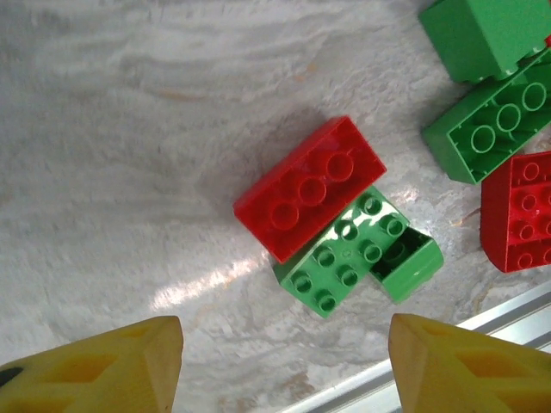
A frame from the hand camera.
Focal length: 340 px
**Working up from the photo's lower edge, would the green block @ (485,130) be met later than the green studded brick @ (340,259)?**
yes

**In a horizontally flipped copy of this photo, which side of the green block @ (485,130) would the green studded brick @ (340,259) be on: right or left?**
right

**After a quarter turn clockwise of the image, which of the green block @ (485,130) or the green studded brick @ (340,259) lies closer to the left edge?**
the green studded brick

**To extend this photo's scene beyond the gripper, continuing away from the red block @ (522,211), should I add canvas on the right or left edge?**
left

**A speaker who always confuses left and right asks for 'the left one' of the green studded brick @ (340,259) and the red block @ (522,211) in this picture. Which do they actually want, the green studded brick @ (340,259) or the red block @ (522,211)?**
the red block

